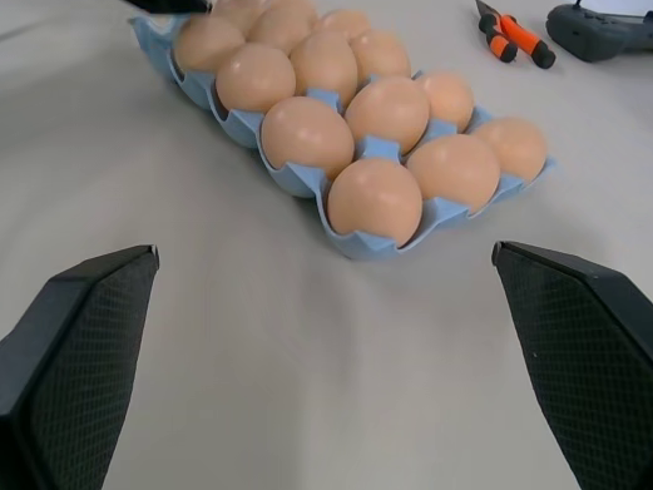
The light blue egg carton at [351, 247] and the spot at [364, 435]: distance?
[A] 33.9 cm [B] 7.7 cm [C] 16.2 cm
B
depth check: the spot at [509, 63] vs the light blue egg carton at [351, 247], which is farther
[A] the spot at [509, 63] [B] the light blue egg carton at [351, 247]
A
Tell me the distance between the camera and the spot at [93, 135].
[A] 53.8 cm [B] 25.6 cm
B
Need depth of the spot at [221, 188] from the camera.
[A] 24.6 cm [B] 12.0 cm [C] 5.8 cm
A
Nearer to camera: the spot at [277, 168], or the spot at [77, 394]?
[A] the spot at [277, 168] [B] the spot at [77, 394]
B
